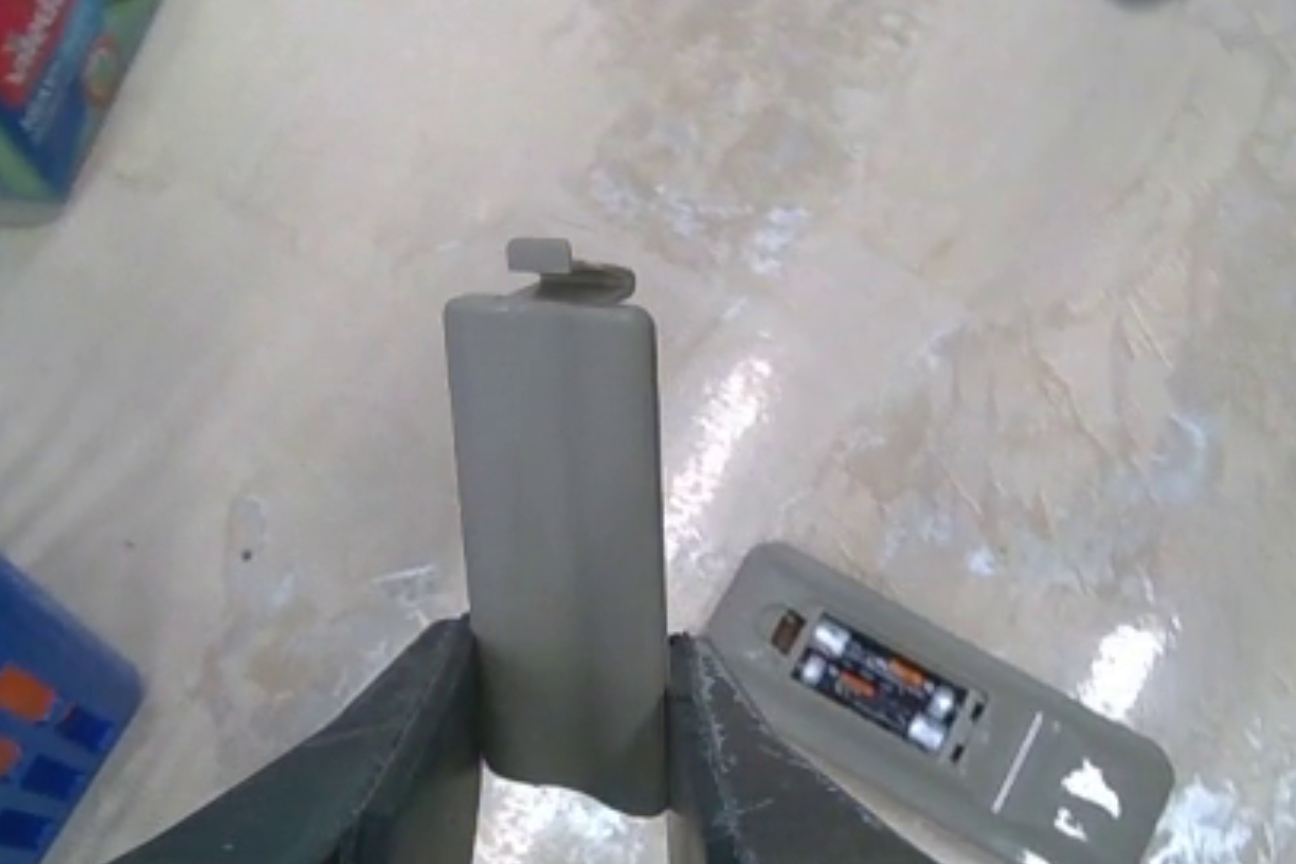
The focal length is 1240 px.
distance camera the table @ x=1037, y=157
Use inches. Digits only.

16.7

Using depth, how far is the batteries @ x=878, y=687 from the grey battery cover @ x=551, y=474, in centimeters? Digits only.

24.0

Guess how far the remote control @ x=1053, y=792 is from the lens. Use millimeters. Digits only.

333

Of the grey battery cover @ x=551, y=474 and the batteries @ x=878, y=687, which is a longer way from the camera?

batteries

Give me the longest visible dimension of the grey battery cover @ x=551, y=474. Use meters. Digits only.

0.059

